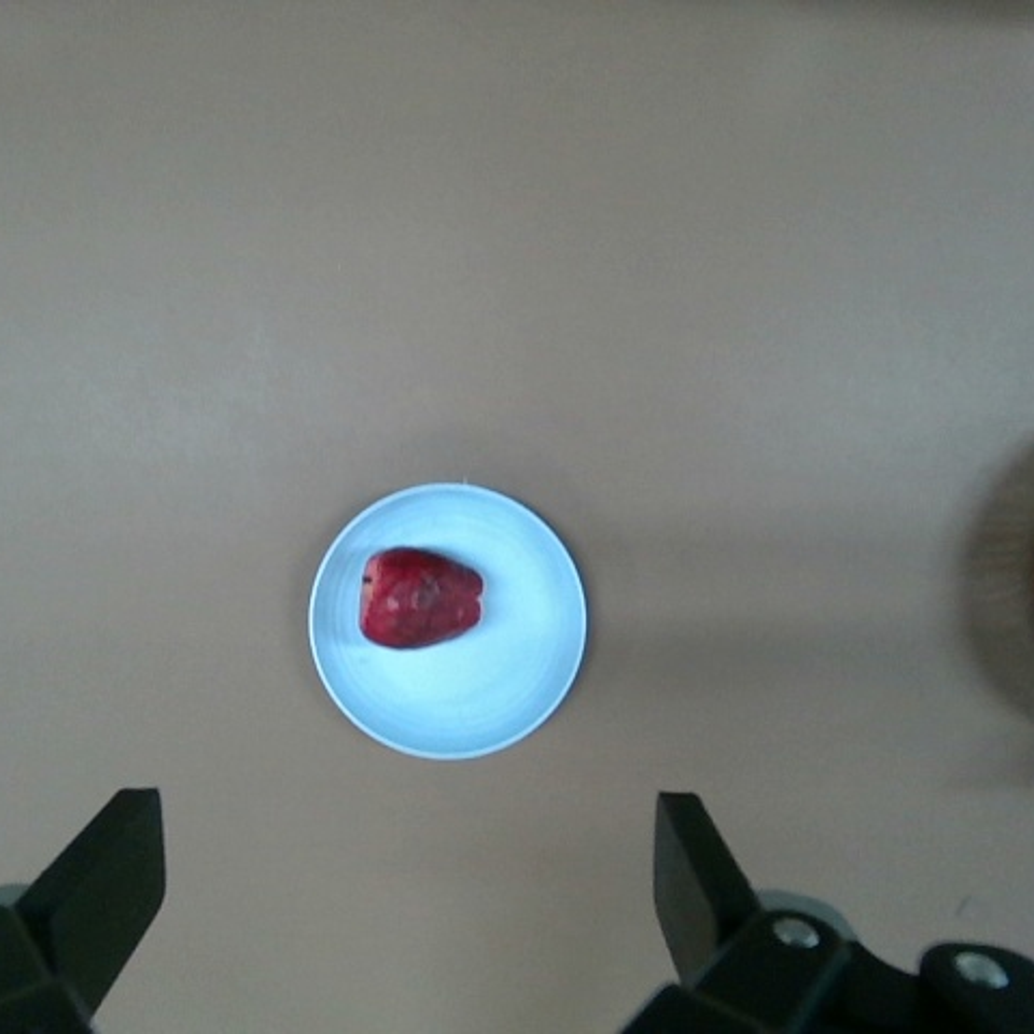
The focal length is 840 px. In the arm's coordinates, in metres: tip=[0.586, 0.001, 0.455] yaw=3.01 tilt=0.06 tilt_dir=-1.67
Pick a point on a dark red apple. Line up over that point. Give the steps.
Dark red apple: at (418, 597)
Going straight down, the gripper lands at: (448, 599)
Offset right in the image ≈ -0.020 m
Offset up in the image ≈ 0.002 m
Image right, in the arm's axes = (cos(yaw), sin(yaw)) = (cos(3.01), sin(3.01)) = (-0.991, 0.131)
Image up, in the arm's axes = (-sin(yaw), cos(yaw)) = (-0.131, -0.991)
Move = offset right × image right + offset up × image up = -0.020 × (-0.991, 0.131) + 0.002 × (-0.131, -0.991) = (0.020, -0.005) m
Goal = tip + move = (0.586, 0.001) + (0.020, -0.005) = (0.606, -0.004) m
Distance to move = √(0.020² + (-0.005)²) = 0.021 m
Lined up before the move (within 0.02 m)? 0.021 ≥ 0.02, so no
